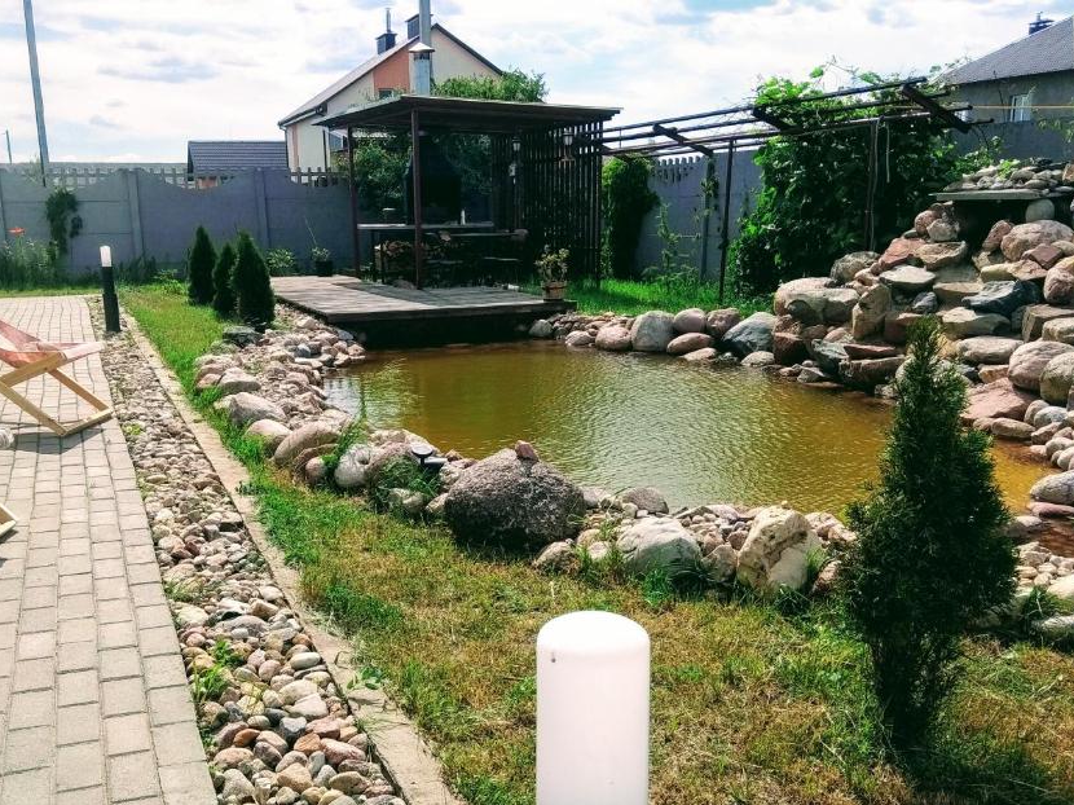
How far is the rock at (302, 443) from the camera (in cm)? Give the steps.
Opposite edges: (273, 461), (338, 428)
True span ≈ 39.6 cm
Apparent span = √((338 - 273)² + (461 - 428)²) = 73 px
Focal length ≈ 1030 px
Distance from the camera = focal length · true span / apparent span = 1030 · 39.6 / 73 = 558.7 cm
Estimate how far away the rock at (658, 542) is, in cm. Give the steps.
Opposite edges: (615, 546), (700, 546)
True span ≈ 32.5 cm
Apparent span = 700 - 615 = 85 px
Distance from the camera = focal length · true span / apparent span = 1030 · 32.5 / 85 = 393.8 cm
